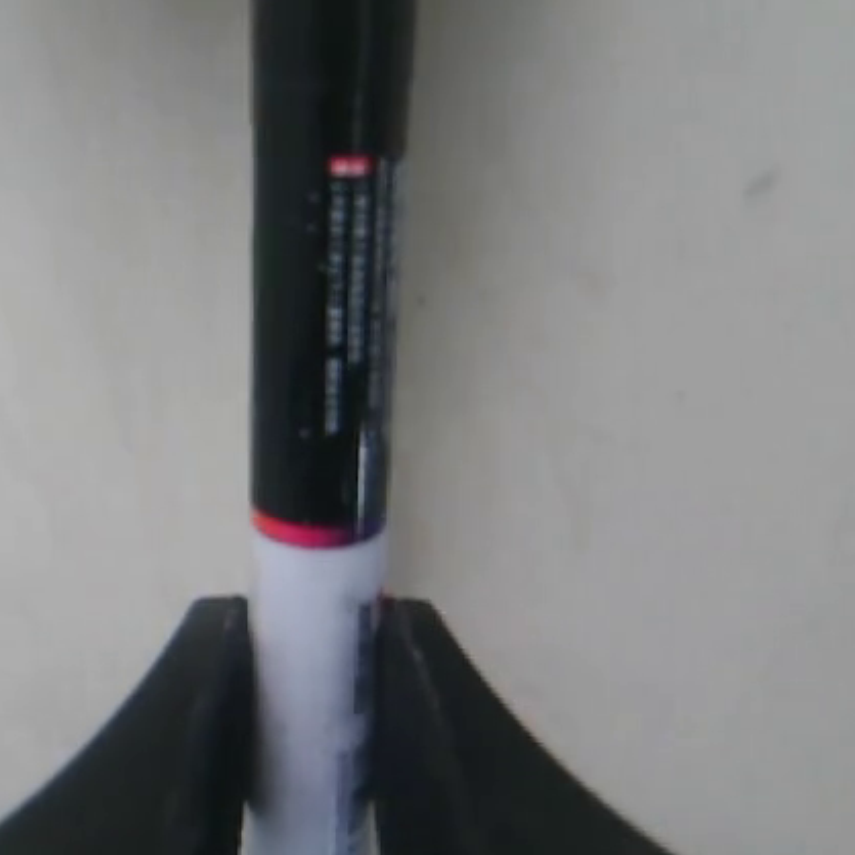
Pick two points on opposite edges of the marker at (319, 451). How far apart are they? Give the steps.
Actual size ≈ 1.3 cm
Opposite edges: (252, 451), (387, 452)
Size in the image = √((387 − 252)² + (452 − 451)²) = 135 px
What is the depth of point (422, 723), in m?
0.088
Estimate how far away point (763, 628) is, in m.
0.128
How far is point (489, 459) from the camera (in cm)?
12.6
